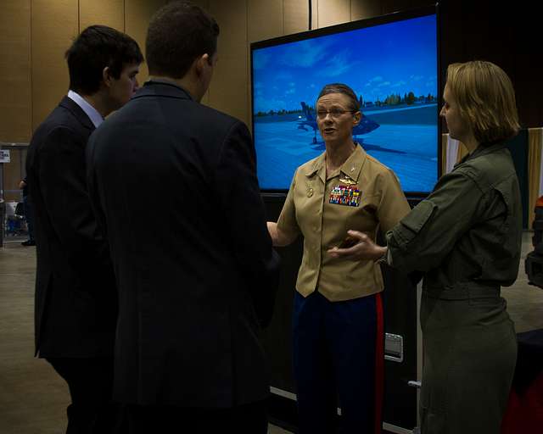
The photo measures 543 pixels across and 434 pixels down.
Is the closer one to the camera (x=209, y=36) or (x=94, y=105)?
(x=209, y=36)

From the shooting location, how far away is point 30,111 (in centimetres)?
1102

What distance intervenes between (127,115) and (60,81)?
10.4 meters

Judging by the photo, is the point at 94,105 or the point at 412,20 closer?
the point at 94,105

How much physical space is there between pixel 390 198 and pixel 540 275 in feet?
3.43

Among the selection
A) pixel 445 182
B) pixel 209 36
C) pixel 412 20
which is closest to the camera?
pixel 209 36

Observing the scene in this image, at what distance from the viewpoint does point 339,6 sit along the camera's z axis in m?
12.7

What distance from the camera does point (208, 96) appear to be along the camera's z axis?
12.0 m

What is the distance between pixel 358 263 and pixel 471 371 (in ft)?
2.53

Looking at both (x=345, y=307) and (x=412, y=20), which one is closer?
(x=345, y=307)

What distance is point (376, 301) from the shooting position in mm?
2492

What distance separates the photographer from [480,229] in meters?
1.77

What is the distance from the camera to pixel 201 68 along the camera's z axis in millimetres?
1432

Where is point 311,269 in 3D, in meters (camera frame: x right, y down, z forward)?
(0.15, 0.19, 2.54)

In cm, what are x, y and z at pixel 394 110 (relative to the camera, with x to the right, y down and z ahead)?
(78, -67, 443)

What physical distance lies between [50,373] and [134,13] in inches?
322

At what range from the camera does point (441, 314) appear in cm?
182

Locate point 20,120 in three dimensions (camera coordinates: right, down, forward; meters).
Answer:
(-3.94, -1.51, 10.98)

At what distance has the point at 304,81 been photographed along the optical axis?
17.8 feet

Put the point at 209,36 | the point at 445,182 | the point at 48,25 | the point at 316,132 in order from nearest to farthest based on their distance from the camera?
the point at 209,36
the point at 445,182
the point at 316,132
the point at 48,25

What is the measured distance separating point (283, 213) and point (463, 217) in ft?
3.69

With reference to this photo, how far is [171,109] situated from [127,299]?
0.39 metres

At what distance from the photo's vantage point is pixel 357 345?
2.45 metres
